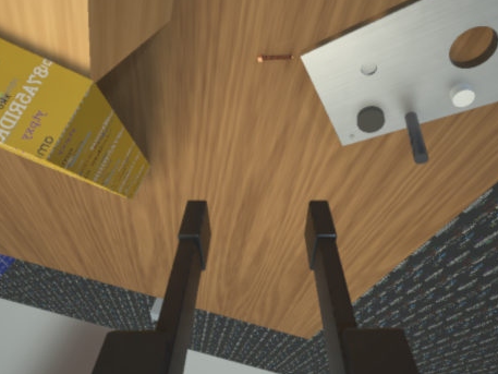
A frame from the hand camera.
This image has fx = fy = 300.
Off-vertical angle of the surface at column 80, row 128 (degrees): 0
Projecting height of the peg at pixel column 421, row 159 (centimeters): 6
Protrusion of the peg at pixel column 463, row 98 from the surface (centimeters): 1
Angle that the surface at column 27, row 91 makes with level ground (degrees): 60
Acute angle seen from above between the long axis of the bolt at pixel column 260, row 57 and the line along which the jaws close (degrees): 8
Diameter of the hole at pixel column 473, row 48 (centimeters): 3
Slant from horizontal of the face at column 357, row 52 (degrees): 0
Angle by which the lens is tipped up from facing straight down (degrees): 49
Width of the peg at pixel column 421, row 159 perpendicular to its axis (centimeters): 1
